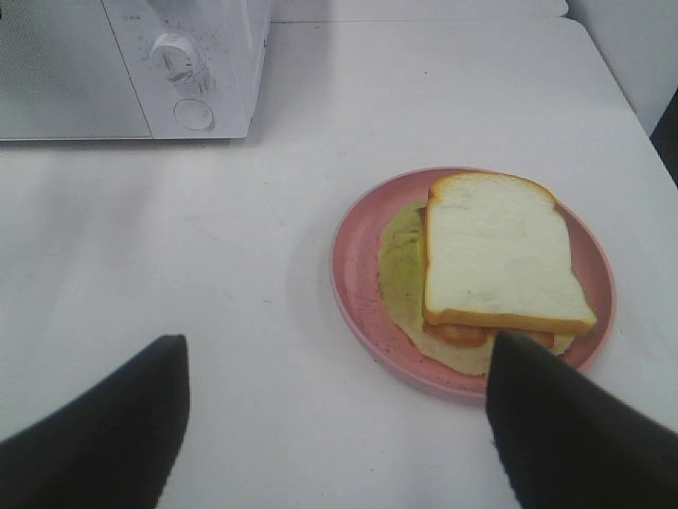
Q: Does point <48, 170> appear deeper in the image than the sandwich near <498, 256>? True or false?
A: True
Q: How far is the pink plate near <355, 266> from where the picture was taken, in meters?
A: 0.431 m
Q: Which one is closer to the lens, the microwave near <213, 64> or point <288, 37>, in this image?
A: The microwave near <213, 64>
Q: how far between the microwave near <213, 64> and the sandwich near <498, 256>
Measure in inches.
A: 11.2 in
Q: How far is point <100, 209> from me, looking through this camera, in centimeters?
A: 48.8 cm
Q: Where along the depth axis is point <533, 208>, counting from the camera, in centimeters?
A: 40.8 cm
